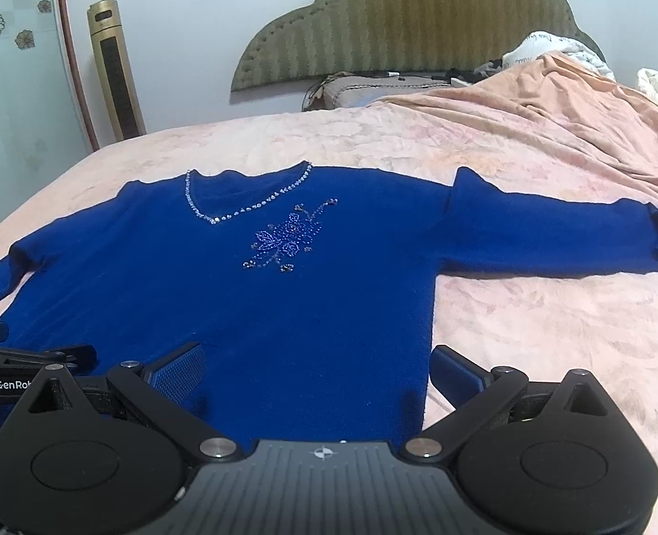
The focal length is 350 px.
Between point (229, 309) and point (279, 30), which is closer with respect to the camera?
point (229, 309)

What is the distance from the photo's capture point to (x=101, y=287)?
274mm

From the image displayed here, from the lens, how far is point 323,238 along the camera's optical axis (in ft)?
0.98

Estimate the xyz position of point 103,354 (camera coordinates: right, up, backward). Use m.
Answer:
(-0.162, -0.063, -0.211)

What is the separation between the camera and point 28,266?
0.30 metres

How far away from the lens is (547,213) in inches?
11.05

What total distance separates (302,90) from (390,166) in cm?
116.1

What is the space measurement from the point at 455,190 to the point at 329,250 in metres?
0.14

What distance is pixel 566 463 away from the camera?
0.151ft

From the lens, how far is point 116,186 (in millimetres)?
486

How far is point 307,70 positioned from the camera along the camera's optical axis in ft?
4.26

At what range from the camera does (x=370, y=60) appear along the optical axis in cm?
129.7

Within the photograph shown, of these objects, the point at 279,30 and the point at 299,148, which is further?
the point at 279,30

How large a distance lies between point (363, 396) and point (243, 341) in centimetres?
8.4

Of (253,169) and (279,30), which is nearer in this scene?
(253,169)

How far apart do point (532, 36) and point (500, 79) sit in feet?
0.58

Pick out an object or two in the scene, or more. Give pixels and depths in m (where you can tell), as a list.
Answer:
- gold tower fan (115, 71): 0.988 m
- pink bedspread (538, 348): 0.186 m
- padded headboard (401, 24): 1.203 m
- bunched peach blanket (585, 104): 0.491 m
- pillow (373, 90)

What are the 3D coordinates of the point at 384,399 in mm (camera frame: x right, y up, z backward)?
(29, -70, -176)
